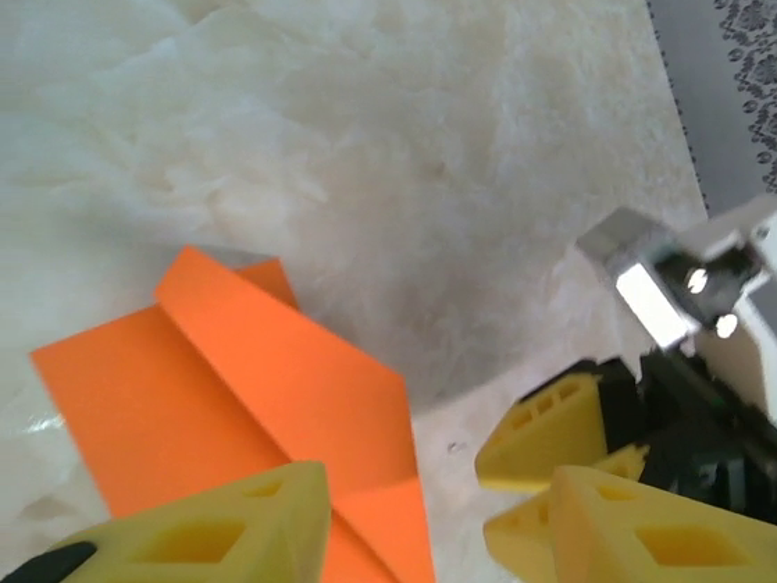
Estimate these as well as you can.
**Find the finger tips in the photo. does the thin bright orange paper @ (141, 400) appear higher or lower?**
Higher

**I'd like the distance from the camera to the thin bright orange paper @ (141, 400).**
~19.1 centimeters

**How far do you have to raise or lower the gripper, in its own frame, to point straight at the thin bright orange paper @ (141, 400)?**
Down 4.7 centimeters

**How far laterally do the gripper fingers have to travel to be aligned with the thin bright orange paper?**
Left 10.5 centimeters

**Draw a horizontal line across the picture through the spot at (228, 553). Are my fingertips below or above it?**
Above

